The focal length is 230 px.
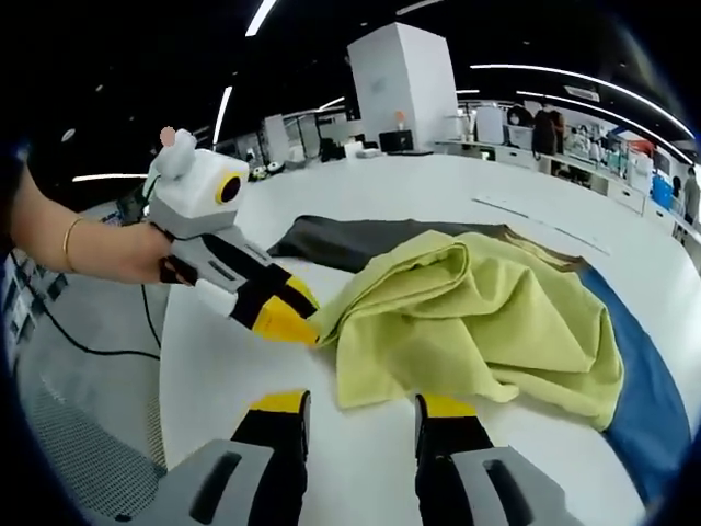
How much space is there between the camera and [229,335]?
0.21 metres

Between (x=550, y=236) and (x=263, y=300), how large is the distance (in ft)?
1.24

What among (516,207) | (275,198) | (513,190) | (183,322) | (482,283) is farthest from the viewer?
(275,198)

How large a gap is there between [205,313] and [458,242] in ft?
0.94

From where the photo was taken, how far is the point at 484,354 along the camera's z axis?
5.09 inches

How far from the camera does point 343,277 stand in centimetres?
24.9

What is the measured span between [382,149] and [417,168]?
2.18m

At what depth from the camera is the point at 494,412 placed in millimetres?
107

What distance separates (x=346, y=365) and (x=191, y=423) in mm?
147

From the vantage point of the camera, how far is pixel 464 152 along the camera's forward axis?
2463mm

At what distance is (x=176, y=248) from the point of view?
0.421ft

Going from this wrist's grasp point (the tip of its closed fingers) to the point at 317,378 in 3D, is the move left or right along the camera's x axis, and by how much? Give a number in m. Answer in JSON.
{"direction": "left", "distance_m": 0.040}

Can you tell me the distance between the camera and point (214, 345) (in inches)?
7.79

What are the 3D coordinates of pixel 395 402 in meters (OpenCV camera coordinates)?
(0.023, 0.073, 0.127)

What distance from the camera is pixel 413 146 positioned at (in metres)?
2.37

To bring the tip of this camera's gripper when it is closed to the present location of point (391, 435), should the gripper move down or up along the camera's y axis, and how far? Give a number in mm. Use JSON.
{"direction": "down", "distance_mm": 30}

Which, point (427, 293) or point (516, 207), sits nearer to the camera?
point (427, 293)

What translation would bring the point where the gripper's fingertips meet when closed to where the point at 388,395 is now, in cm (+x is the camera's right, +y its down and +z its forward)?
(0.7, 1.5, 0.5)

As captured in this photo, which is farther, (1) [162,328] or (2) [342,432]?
(1) [162,328]

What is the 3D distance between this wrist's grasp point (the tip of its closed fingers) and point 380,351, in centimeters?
2.3

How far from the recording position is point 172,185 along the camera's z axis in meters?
0.11

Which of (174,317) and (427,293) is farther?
(174,317)

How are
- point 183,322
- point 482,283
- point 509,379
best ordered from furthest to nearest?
point 183,322 > point 482,283 > point 509,379

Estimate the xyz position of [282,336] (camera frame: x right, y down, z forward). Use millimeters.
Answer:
(-57, 40, 162)

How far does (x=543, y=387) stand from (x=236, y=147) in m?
5.80

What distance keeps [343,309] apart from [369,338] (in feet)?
0.09

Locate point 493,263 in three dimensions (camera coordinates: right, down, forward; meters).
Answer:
(0.092, -0.013, 0.139)
